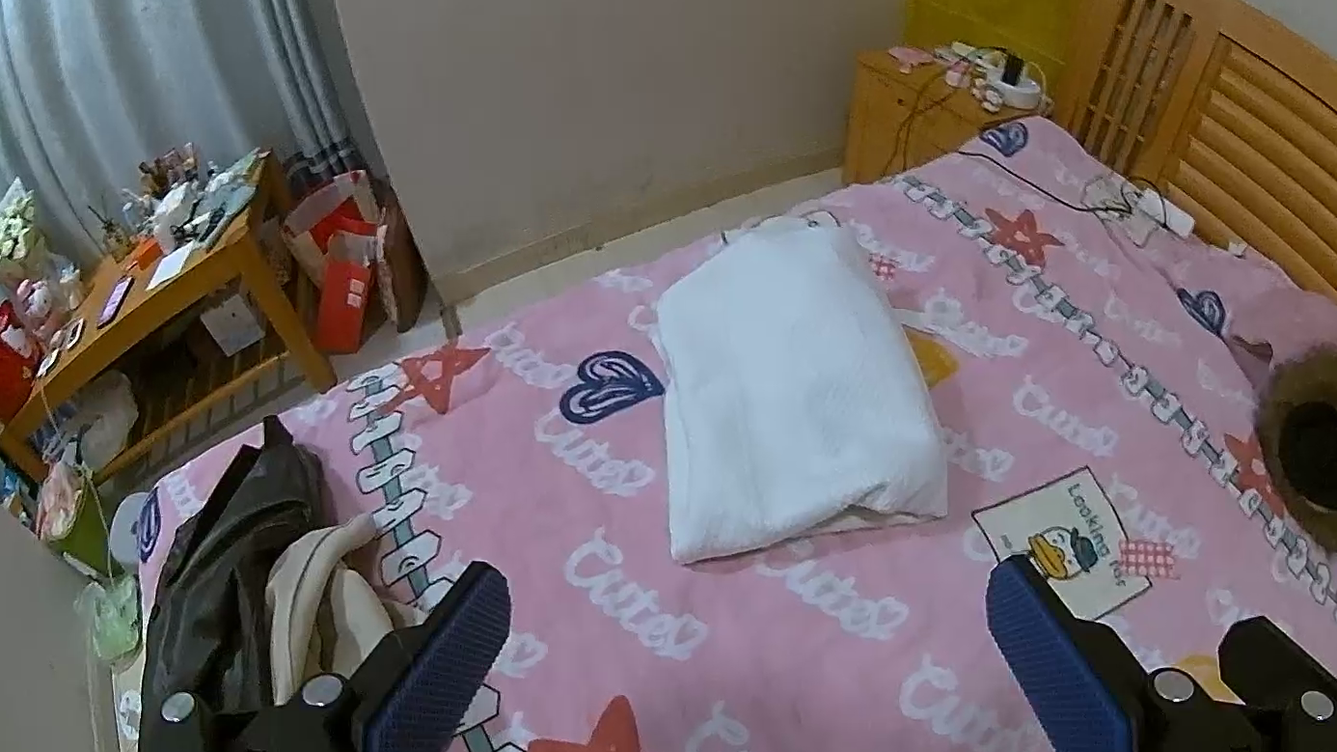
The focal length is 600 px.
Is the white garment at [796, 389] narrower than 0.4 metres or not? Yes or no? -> Yes.
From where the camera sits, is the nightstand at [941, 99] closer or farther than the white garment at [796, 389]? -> farther
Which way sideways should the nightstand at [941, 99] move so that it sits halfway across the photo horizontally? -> left
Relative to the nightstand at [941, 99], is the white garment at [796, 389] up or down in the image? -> down
